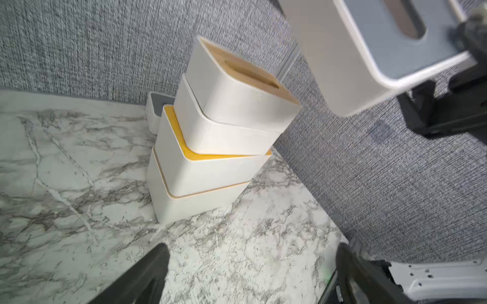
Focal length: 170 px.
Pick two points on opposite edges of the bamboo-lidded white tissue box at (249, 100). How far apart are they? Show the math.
Physical span ≈ 19.3 cm
Opposite edges: (187, 68), (290, 122)
Span in pixels = √((290 − 187)² + (122 − 68)²) = 116 px
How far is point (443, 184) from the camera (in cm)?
53.3
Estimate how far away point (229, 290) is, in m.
0.335
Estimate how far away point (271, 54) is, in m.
0.769
